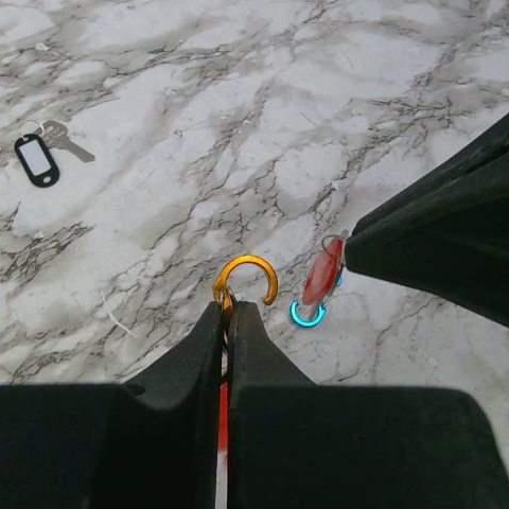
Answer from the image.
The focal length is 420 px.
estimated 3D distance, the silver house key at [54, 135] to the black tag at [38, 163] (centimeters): 2.9
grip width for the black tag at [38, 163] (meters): 0.021
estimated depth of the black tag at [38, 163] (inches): 12.3
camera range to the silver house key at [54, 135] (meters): 0.326
